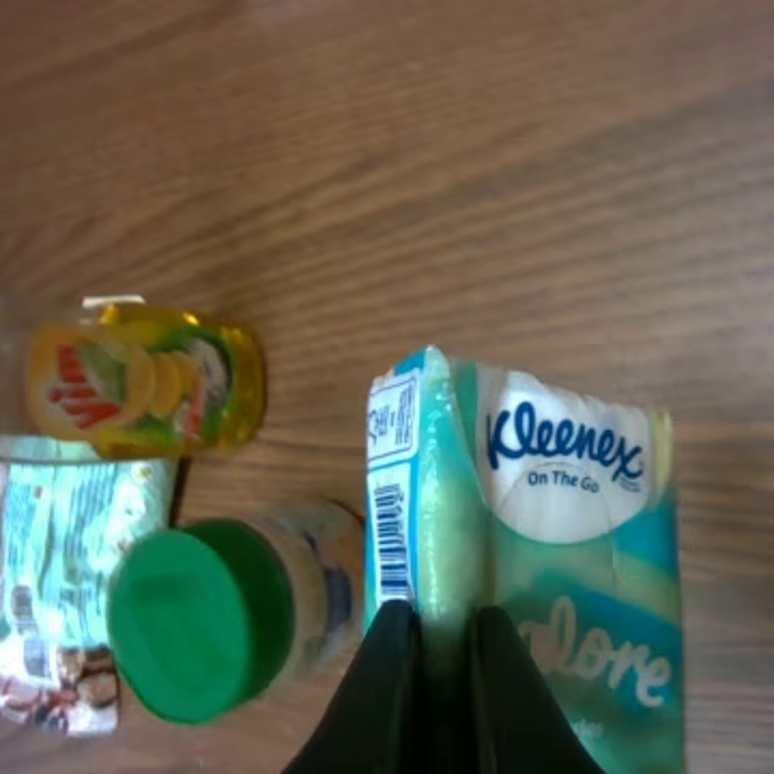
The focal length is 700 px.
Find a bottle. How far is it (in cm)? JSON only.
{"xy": [115, 379], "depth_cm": 25.1}
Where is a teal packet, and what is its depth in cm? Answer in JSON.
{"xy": [521, 486], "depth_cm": 10.4}
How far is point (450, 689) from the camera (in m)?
0.084
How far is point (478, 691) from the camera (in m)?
0.071
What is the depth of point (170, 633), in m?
0.234
